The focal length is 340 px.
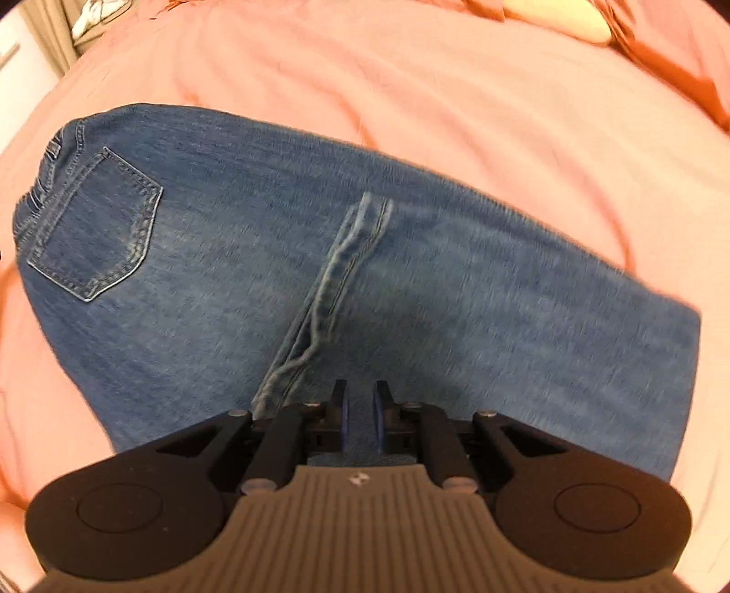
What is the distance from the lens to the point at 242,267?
0.223 metres

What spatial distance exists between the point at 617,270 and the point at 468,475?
225mm

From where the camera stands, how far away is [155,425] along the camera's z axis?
19.9 centimetres

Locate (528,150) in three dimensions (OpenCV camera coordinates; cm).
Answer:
(13.6, -13.1, 23.9)

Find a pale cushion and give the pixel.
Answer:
(561, 18)

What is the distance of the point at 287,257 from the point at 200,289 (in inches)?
2.68

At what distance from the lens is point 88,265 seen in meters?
0.232

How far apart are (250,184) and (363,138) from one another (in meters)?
0.098

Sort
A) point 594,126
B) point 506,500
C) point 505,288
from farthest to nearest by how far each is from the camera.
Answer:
point 594,126
point 505,288
point 506,500

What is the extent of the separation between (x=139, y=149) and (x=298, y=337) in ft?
0.746

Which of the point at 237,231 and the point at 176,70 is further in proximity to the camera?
the point at 176,70

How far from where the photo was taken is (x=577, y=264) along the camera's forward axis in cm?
20.2

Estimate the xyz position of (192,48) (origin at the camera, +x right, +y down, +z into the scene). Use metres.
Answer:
(-0.248, -0.373, 0.333)

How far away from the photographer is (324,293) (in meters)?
0.212

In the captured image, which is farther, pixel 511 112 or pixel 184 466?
pixel 511 112

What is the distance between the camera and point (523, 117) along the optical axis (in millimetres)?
248

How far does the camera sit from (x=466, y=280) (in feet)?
0.676

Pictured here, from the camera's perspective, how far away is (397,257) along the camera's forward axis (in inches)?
8.42
